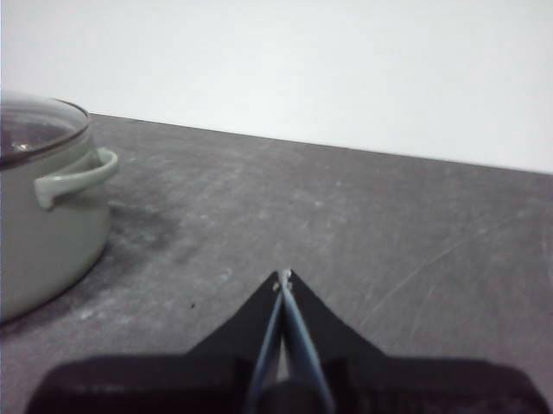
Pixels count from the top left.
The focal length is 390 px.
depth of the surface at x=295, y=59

0.740 m.

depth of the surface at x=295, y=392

0.099 m.

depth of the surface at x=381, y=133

0.753 m.

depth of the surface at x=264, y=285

0.115 m.

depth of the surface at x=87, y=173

0.288 m.

